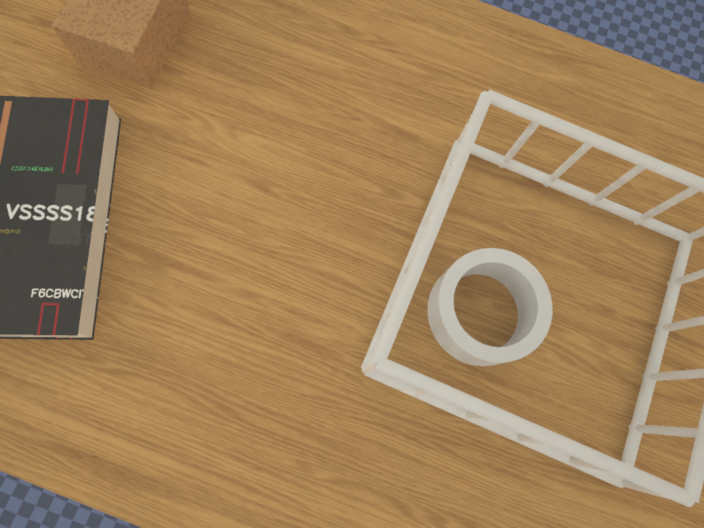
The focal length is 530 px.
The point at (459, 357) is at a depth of 491 mm.
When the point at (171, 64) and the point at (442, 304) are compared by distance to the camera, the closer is the point at (442, 304).
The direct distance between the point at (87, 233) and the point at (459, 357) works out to 353 mm.
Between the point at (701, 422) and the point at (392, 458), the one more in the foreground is the point at (701, 422).
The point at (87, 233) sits 474 mm from the camera.
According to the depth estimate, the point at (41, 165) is 487 mm from the camera.
